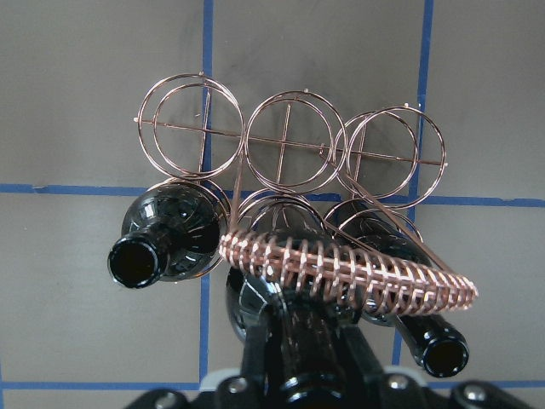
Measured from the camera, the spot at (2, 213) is 43.4 centimeters away.
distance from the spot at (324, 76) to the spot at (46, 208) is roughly 34.1 centimeters
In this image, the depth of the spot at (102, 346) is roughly 46.7 centimeters.
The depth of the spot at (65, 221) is 44.0 centimeters.
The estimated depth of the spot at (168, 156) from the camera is 43.5 centimeters.
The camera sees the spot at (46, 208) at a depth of 43.6 centimeters.
